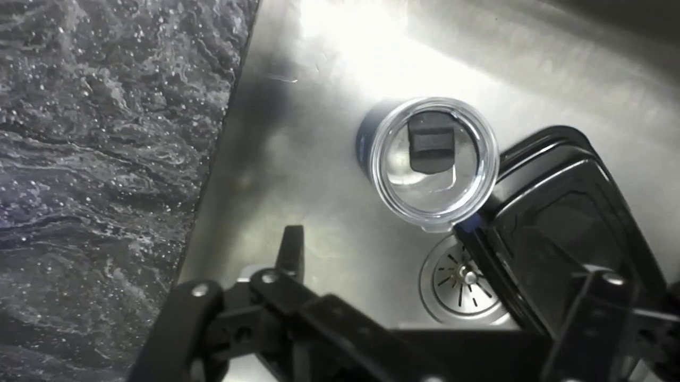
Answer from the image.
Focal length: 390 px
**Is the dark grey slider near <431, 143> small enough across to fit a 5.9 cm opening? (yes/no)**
Yes.

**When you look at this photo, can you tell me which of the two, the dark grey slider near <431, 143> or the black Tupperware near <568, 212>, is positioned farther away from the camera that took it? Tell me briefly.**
The black Tupperware is farther.

